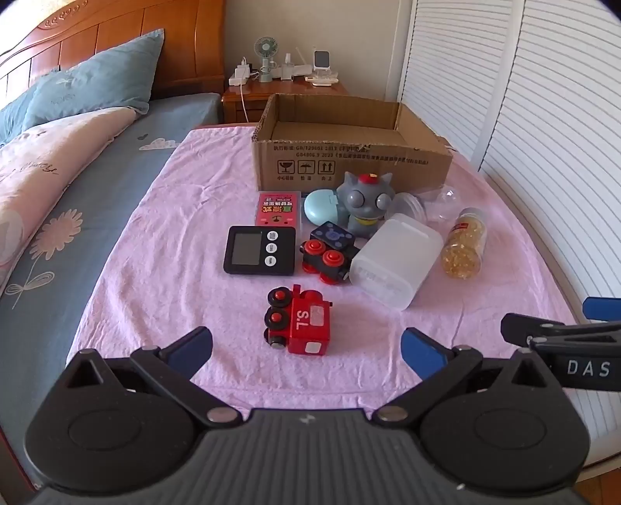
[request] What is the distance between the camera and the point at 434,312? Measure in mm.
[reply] 251 mm
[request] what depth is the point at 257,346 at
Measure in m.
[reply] 0.224 m
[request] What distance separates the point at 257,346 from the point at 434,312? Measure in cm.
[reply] 16.3 cm
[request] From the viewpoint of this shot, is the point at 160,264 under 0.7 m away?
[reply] yep
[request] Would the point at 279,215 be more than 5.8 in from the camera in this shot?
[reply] yep
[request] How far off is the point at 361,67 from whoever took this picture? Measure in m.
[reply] 1.171 m
